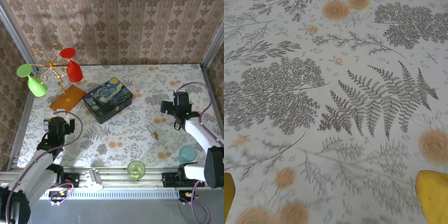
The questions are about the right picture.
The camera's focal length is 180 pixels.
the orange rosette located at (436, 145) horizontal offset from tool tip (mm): right 132
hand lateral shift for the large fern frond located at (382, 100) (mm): right 75
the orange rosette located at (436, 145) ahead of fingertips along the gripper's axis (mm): 102
